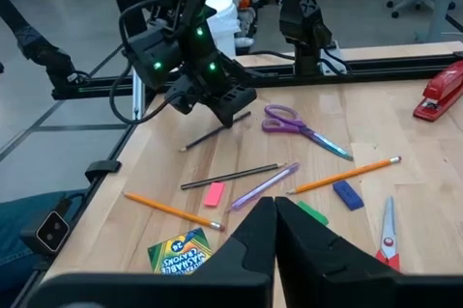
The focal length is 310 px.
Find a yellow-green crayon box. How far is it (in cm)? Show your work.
Position in the image: (179, 254)
Opposite edges: (152, 266), (208, 245)
Size in the image = √((208 − 152)² + (266 − 245)²) = 60 px
Real size ≈ 6.9 cm
Distance from the camera = focal length × real size / size in the image = 310 × 6.9 / 60 = 35.6 cm
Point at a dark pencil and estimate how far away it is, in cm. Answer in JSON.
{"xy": [214, 132], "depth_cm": 59.7}
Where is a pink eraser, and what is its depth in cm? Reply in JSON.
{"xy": [216, 190], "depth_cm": 47.6}
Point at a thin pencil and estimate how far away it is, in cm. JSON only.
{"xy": [131, 196], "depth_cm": 48.9}
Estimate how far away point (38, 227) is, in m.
0.399
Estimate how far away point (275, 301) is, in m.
0.343
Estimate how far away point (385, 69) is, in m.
0.676
